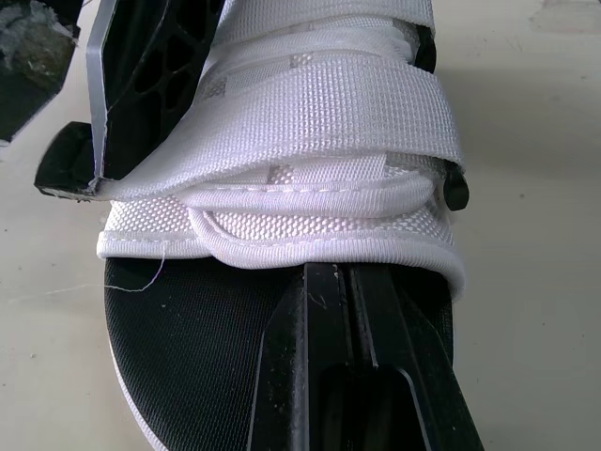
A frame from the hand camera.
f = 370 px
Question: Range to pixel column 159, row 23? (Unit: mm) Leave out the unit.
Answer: 84

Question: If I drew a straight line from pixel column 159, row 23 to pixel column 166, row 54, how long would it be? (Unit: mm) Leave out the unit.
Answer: 7

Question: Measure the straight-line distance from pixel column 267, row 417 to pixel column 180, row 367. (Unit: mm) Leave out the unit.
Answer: 41

